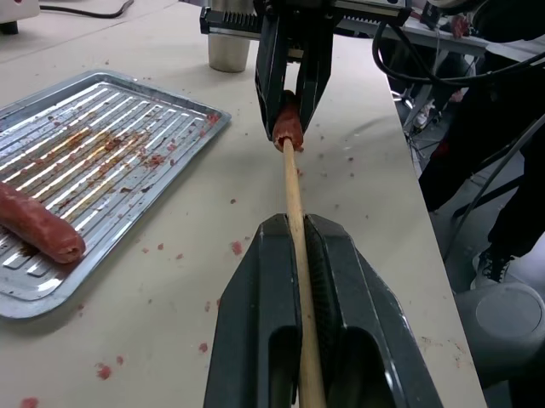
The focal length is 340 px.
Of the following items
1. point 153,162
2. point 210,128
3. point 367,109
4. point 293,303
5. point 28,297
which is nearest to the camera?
point 293,303

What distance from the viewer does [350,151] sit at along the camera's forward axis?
30.6cm

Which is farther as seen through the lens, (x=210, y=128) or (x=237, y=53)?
(x=237, y=53)

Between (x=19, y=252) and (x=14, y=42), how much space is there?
35.3 cm

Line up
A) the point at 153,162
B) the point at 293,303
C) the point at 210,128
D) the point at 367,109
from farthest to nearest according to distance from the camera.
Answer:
the point at 367,109 → the point at 210,128 → the point at 153,162 → the point at 293,303

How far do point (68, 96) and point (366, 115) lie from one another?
295mm

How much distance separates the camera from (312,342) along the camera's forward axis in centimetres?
6.8

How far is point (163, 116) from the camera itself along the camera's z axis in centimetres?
29.3

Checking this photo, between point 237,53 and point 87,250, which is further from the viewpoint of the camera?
point 237,53

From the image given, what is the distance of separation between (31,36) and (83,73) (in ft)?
0.55

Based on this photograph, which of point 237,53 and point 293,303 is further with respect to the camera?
point 237,53

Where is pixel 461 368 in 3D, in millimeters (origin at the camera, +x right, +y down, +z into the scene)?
(94, 80, 164)

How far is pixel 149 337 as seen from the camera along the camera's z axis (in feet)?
0.49

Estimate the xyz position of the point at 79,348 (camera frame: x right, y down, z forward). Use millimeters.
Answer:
(-81, 60, 142)

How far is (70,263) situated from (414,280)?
0.616 feet

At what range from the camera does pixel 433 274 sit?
8.15 inches

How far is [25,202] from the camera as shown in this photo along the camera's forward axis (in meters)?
0.17

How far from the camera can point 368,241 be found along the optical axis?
0.22 meters

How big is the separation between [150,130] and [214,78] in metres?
0.15

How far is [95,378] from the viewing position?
13.4cm

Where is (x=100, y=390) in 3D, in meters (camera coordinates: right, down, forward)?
(-0.067, 0.073, 0.132)

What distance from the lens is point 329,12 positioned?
17.8 cm

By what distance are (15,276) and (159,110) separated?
7.43 inches
